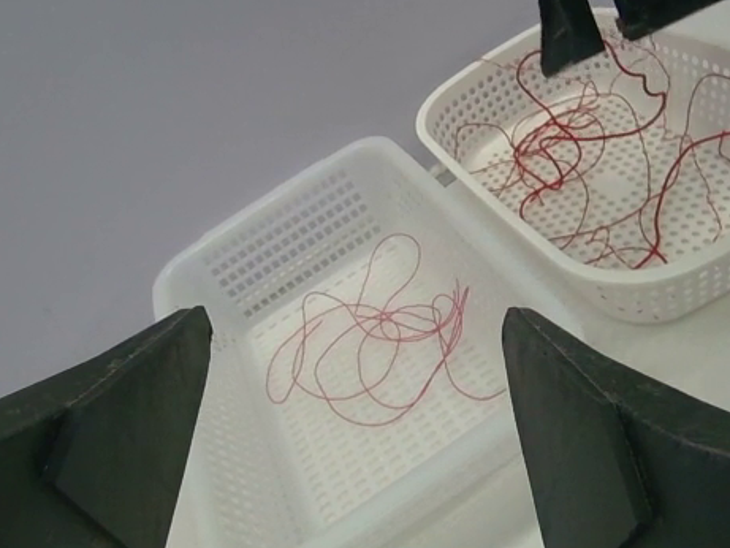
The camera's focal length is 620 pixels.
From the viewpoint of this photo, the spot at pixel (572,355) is 10.7 centimeters away.
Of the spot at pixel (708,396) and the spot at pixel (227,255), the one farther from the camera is the spot at pixel (227,255).
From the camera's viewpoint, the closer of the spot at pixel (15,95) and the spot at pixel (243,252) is the spot at pixel (15,95).
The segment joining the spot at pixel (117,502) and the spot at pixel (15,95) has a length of 48.7 centimeters.
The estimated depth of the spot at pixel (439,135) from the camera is 62.5 centimeters.
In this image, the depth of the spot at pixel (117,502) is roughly 10.0 centimeters.
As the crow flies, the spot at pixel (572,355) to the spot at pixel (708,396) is 36.0 centimeters.
